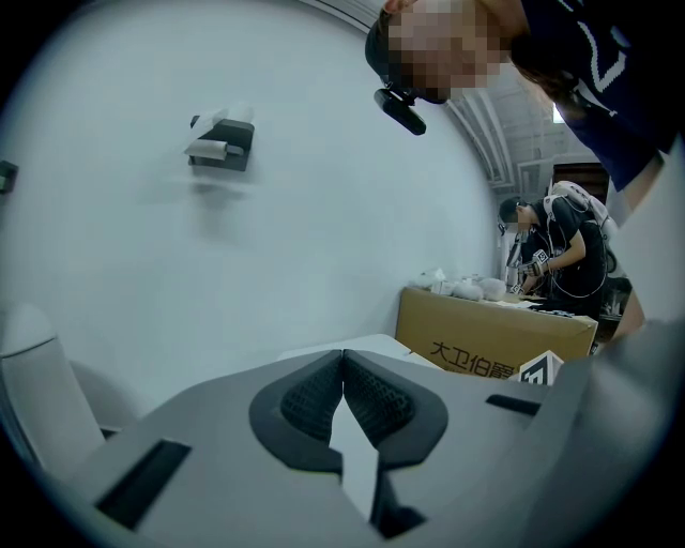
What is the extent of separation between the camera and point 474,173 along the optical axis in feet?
5.010

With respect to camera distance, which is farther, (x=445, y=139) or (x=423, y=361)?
(x=445, y=139)

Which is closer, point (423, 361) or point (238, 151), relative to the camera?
point (238, 151)

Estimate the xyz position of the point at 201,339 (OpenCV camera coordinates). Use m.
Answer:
(-0.420, 0.207, 0.375)

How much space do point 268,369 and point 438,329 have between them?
2.452 ft

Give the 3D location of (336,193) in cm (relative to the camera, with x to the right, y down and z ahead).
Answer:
(-2.0, -29.2, 57.4)

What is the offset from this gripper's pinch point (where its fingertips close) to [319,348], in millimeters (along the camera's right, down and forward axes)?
(-77, 184, 355)

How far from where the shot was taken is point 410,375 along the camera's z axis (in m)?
0.071

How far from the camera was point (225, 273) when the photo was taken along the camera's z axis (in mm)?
411

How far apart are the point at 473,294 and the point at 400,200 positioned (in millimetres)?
561

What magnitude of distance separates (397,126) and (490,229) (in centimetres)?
231.5

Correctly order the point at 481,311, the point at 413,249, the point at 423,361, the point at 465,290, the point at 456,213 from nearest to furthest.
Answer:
the point at 423,361, the point at 481,311, the point at 465,290, the point at 413,249, the point at 456,213

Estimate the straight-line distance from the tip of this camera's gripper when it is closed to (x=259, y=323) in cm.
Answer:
46.5

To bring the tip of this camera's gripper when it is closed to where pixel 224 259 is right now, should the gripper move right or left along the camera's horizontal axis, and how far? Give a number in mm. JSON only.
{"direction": "left", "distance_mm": 347}

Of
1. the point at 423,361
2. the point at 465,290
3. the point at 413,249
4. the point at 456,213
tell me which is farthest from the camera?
the point at 456,213

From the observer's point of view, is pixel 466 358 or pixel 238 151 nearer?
pixel 238 151

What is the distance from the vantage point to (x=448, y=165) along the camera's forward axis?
1.081 meters

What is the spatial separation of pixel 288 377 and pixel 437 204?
1.221 meters

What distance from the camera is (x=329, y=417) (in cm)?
8.7

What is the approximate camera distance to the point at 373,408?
0.074 metres

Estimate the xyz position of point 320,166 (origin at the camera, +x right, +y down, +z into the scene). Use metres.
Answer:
(-0.079, -0.383, 0.530)

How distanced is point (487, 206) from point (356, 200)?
101.06 inches

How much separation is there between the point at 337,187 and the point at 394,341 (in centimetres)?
60.3

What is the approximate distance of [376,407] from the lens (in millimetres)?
72

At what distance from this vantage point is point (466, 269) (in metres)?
1.318

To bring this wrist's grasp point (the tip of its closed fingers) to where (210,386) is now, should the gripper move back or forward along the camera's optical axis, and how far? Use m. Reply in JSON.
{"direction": "back", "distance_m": 0.057}

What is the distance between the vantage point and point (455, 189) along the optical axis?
1.137m
